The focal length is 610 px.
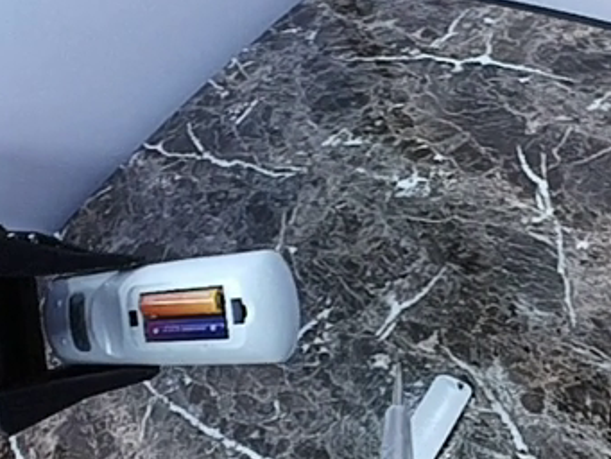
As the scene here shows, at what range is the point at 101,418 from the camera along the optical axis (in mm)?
509

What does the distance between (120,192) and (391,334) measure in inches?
16.99

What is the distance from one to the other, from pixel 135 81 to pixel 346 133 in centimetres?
35.4

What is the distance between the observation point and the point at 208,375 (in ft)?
1.569

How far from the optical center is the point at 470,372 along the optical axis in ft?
1.230

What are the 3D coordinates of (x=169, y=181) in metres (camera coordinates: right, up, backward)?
(-0.154, 0.053, -0.684)

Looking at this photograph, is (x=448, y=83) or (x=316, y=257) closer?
(x=316, y=257)

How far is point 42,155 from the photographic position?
2.453ft

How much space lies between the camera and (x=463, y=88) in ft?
1.792

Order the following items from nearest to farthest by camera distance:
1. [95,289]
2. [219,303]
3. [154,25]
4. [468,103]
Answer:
[219,303] → [95,289] → [468,103] → [154,25]

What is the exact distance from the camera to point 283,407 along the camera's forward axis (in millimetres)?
426

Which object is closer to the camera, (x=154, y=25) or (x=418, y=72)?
(x=418, y=72)

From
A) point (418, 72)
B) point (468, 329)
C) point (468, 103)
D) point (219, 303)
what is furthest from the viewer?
point (418, 72)

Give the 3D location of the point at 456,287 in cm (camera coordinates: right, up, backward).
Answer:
(10.5, -4.1, -41.9)

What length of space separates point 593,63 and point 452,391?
322mm

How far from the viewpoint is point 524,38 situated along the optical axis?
55.5 cm

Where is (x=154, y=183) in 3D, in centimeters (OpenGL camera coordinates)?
(-17.4, 5.3, -69.7)

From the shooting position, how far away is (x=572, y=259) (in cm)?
38.7

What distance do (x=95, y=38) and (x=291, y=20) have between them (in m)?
0.260

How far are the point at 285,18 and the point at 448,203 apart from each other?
0.456 meters

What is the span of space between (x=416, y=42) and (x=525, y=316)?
1.187 ft

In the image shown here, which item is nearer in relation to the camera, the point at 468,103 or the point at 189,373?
the point at 189,373

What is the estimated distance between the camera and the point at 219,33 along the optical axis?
83.3 centimetres
